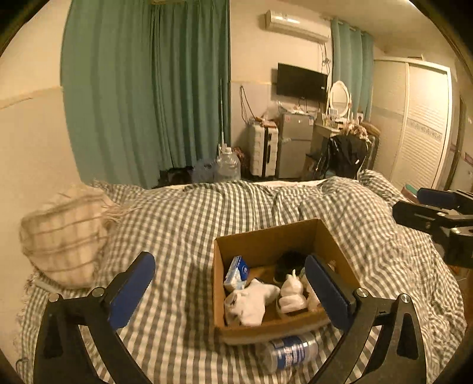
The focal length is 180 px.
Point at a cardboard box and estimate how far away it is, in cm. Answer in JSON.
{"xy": [262, 247], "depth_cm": 35.1}
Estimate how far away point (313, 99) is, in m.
1.985
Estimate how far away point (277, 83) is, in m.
1.876
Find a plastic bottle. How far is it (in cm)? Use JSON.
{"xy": [227, 160], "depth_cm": 175.8}
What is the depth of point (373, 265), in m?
0.282
